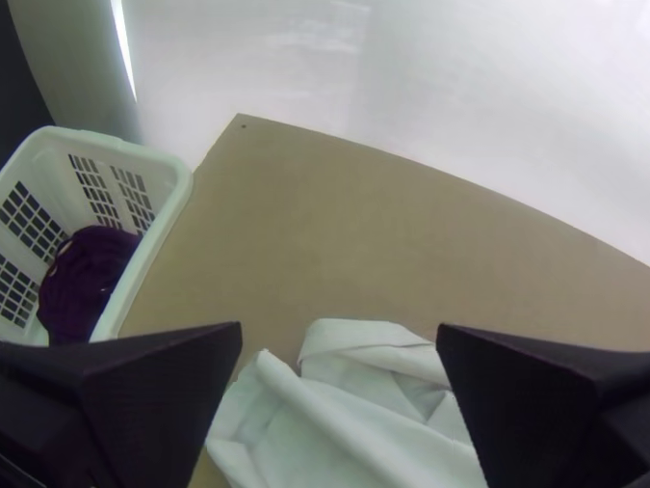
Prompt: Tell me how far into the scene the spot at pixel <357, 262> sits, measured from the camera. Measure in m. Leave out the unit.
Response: 0.356

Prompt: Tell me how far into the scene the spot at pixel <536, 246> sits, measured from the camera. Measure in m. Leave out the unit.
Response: 0.396

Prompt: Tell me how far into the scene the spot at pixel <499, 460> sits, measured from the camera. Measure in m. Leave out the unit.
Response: 0.063

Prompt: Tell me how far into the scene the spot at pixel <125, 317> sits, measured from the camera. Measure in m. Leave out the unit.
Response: 0.295

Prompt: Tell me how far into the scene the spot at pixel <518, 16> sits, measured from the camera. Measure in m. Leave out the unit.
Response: 0.312

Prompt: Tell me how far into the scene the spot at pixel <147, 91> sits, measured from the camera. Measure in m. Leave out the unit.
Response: 0.637

